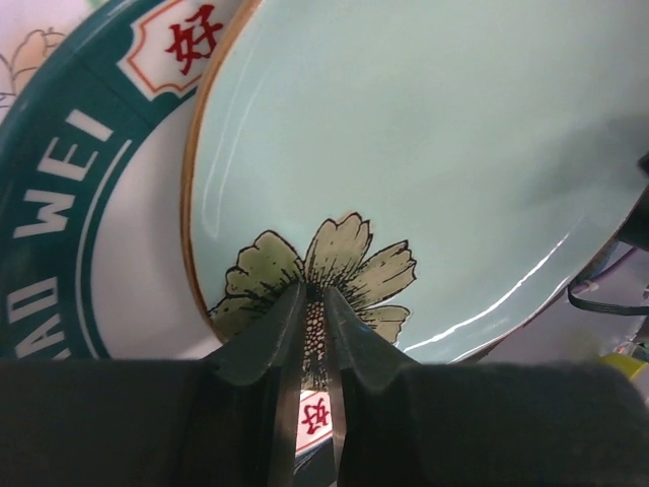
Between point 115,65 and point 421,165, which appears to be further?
point 421,165

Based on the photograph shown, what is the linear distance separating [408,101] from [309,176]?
3.9cm

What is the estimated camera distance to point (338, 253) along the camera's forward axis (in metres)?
0.150

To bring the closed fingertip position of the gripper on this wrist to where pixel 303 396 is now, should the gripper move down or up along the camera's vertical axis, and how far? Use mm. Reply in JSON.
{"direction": "down", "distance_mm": 52}

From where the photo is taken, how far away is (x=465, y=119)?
5.46 inches

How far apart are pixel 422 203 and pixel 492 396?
130 mm

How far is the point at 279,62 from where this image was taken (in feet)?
0.329

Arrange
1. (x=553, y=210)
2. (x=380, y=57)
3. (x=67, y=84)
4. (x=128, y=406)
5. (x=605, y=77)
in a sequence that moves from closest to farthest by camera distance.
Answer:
(x=128, y=406) → (x=67, y=84) → (x=380, y=57) → (x=605, y=77) → (x=553, y=210)

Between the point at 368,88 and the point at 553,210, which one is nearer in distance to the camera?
the point at 368,88

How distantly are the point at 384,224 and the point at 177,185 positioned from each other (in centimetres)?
7.9

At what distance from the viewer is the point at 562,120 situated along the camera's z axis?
0.152 m

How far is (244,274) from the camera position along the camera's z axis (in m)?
0.131

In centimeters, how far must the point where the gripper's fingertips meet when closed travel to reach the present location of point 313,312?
0.9

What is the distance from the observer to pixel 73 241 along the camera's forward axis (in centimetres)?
9.9

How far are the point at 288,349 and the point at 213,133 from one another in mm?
58

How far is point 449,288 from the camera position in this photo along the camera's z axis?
0.190 m

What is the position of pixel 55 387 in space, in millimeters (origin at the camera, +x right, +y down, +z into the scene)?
(-22, 12, 33)

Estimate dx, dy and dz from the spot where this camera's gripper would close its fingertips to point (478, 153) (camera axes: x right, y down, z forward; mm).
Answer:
(63, -54, 2)

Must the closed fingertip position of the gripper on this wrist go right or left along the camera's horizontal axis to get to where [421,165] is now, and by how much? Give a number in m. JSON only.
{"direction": "right", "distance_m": 0.039}

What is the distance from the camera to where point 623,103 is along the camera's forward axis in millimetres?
149

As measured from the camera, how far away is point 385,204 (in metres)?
0.148

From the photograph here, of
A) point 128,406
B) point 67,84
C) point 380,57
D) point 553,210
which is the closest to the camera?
point 128,406

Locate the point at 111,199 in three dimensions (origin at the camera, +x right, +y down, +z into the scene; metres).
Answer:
(-0.052, -0.012, 0.100)

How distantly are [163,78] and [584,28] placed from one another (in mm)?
132

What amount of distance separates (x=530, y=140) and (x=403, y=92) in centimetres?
6.6

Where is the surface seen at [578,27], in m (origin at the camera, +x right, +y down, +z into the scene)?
(0.085, -0.071, 0.127)

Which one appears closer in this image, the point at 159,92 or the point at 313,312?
the point at 159,92
